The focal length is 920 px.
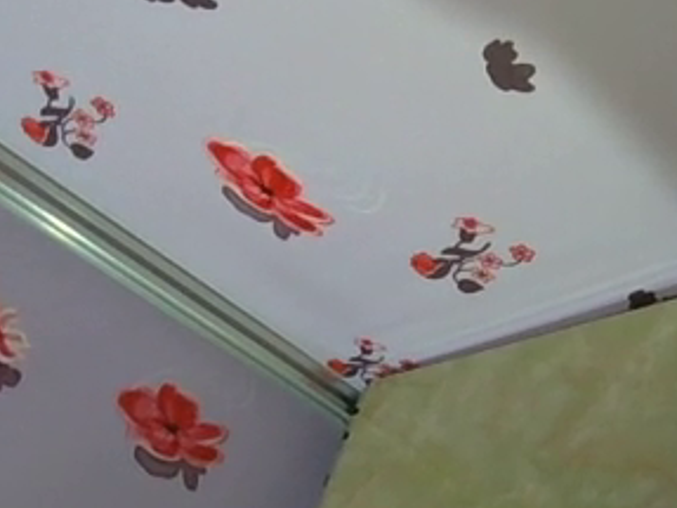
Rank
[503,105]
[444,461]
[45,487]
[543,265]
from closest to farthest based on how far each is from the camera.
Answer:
[503,105] < [543,265] < [444,461] < [45,487]

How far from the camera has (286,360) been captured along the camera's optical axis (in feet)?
3.191

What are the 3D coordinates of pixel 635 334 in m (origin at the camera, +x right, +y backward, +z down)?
(0.222, -0.665, 0.060)

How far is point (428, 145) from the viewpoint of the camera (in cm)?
65.5

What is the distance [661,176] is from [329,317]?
396 millimetres

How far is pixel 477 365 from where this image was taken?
811mm

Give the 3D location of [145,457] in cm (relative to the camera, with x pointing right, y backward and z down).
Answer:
(-17.9, -88.3, 19.2)

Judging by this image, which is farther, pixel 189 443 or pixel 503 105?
pixel 189 443

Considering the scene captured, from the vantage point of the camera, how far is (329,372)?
987 mm

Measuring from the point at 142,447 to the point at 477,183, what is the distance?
43.0 centimetres

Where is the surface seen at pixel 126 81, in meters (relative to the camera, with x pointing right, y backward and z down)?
(-0.159, -0.730, -0.130)

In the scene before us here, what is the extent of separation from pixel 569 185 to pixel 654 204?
6.0 centimetres

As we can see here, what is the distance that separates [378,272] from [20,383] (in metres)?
0.331

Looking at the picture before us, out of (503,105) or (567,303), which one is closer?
(503,105)

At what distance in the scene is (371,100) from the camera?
0.642m

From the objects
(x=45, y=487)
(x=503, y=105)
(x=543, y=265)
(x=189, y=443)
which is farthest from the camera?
(x=189, y=443)

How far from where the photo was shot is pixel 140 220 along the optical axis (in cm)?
88.5

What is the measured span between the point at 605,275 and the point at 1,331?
0.526 m

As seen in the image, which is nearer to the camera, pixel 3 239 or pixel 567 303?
pixel 567 303

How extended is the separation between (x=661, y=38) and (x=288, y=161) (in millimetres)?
317

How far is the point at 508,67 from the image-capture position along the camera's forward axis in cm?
57.1

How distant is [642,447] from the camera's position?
23.23 inches

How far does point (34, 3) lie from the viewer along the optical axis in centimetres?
69.9
